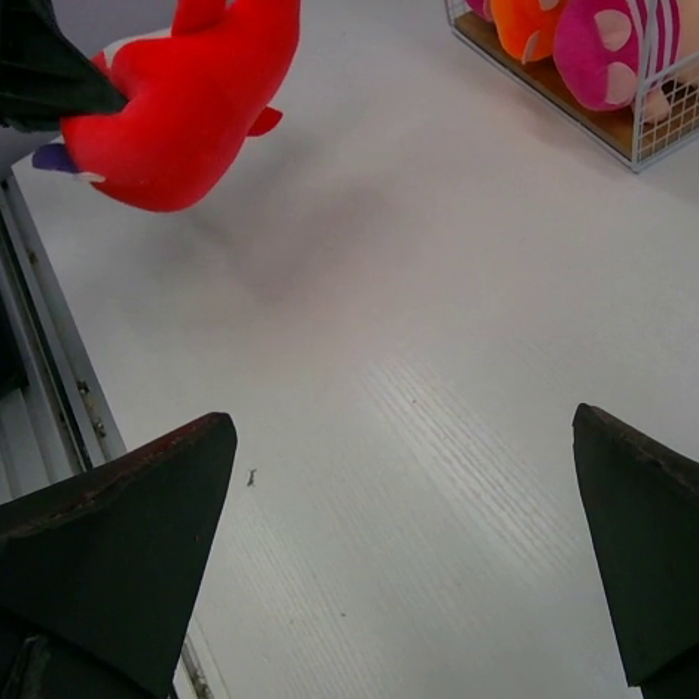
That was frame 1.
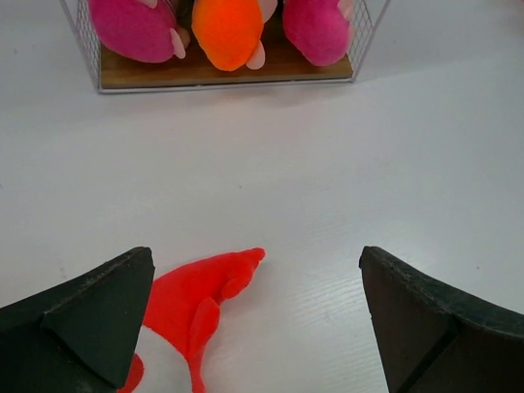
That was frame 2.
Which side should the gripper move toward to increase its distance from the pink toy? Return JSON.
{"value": "right"}

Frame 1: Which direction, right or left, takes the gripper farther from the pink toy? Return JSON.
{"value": "left"}

